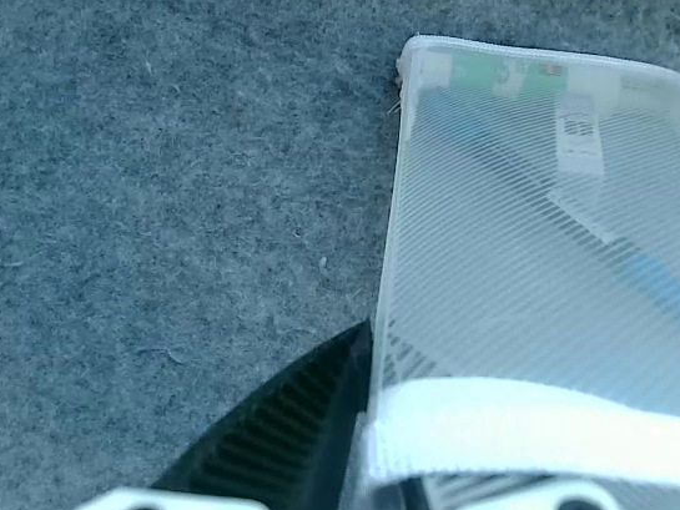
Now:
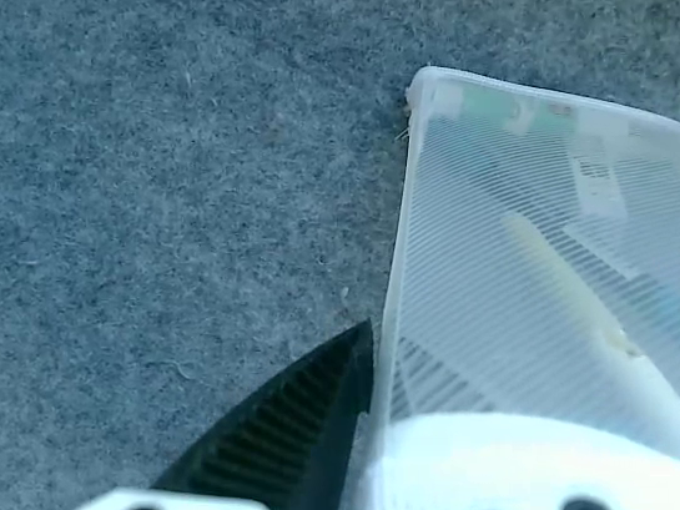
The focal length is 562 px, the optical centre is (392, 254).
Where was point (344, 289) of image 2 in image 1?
[323, 260]
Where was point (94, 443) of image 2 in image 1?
[95, 434]
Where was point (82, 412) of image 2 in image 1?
[81, 405]
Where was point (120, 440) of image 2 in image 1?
[120, 430]
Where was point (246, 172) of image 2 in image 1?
[215, 154]
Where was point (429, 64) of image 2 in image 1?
[385, 28]
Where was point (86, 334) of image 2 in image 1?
[77, 329]
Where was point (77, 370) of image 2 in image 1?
[72, 365]
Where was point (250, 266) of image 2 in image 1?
[228, 246]
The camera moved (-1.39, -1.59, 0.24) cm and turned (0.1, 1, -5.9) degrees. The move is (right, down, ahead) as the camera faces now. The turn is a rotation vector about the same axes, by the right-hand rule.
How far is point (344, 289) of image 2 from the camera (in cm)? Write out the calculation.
Same point in image 1: (323, 260)
Lens distortion: small
Corrected for the turn = (323, 260) rotated by (-0.1, -1, 5.9) degrees = (313, 253)
Parallax in y = 253 - 289 = -36 px
Pixels from centre = 253 - 254 = -1 px
Depth = (focal length · move down - pixels from centre · move ahead) / parallax = (562 · (-1.59) - (-1) · 0.24) / (-36) = (-893.58 - (-0.24)) / (-36) = -893.34 / (-36) = 24.8 cm
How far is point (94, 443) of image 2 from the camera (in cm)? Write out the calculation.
Same point in image 1: (95, 434)
Lens distortion: small
Corrected for the turn = (95, 434) rotated by (-0.1, -1, 5.9) degrees = (65, 405)
Parallax in y = 405 - 443 = -38 px
Pixels from centre = 405 - 254 = 151 px
Depth = (focal length · move down - pixels from centre · move ahead) / parallax = (562 · (-1.59) - 151 · 0.24) / (-38) = (-893.58 - 36.24) / (-38) = -929.82 / (-38) = 24.5 cm
